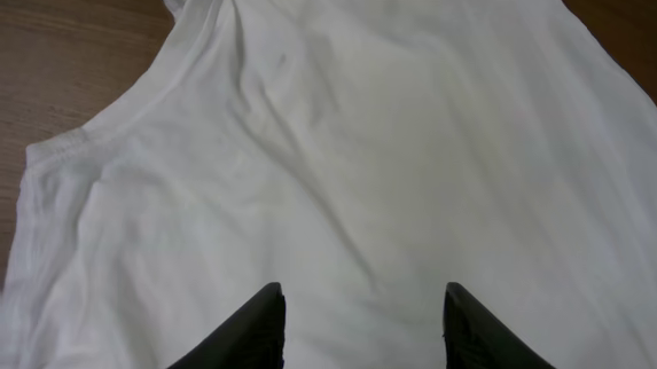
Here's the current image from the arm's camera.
The left/right displacement of the fabric seen at (383, 138) relative to the tool tip is 12 millimetres to the right.
The axial distance from the jaws to the fabric seen at (383, 138) is 179 millimetres.
